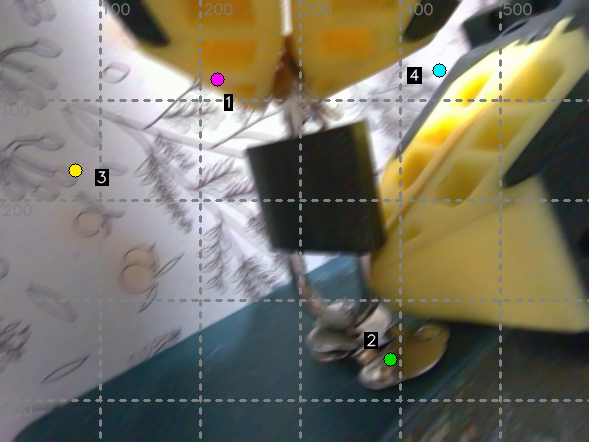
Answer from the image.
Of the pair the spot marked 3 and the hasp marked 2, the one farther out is the spot marked 3.
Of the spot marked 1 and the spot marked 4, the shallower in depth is the spot marked 1.
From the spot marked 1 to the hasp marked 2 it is 67mm.
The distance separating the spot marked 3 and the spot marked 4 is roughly 164mm.
